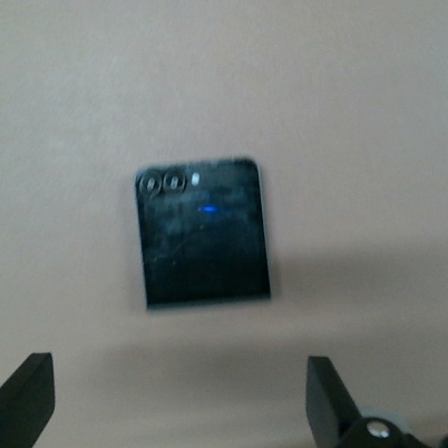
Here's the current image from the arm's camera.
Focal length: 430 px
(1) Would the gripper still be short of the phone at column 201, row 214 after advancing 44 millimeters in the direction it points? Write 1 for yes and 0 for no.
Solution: 1
